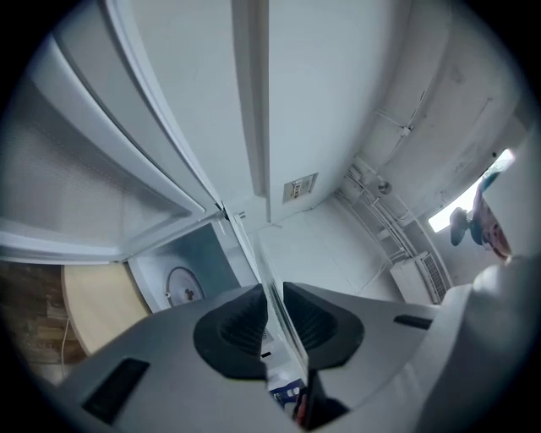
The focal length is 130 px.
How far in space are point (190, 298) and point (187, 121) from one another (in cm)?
99.1

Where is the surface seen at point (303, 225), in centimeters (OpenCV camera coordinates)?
(52.5, 12.1, 215.3)

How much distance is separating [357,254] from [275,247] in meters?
1.426

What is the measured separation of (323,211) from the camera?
2.294 m

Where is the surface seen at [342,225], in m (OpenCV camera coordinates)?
(1.269, 0.128, 2.165)

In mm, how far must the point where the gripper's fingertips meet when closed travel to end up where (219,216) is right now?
153

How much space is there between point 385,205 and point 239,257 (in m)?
2.371

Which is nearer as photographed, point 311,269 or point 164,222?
point 164,222

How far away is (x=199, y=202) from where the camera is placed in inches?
5.49

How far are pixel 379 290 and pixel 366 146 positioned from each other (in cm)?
230.1

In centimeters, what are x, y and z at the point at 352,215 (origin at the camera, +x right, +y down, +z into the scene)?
(152.4, -6.1, 224.4)

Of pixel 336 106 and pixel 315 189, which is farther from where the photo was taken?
pixel 315 189

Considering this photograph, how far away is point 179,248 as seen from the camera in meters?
0.344

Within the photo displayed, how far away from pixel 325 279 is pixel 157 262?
2.021 m

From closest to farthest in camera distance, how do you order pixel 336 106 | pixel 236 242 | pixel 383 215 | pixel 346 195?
pixel 236 242 < pixel 336 106 < pixel 383 215 < pixel 346 195

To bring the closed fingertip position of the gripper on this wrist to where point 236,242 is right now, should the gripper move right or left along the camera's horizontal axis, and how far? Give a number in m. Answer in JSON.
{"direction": "left", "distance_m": 0.071}

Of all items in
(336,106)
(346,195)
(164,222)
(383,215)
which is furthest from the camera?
(346,195)

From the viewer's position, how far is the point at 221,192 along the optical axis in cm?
129.8

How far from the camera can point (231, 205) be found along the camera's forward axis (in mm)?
1498

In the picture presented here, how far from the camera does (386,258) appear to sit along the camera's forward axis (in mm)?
1788

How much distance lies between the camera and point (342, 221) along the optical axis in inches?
86.67

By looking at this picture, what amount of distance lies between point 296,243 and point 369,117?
2048 mm

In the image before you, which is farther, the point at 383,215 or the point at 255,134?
the point at 383,215

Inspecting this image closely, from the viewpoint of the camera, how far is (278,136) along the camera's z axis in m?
0.924

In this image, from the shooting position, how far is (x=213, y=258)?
42.5 cm

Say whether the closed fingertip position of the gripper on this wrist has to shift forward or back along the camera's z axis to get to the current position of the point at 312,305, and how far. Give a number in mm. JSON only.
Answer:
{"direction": "back", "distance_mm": 42}

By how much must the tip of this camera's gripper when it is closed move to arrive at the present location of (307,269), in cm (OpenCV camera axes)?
(50.2, 71.6, 170.2)
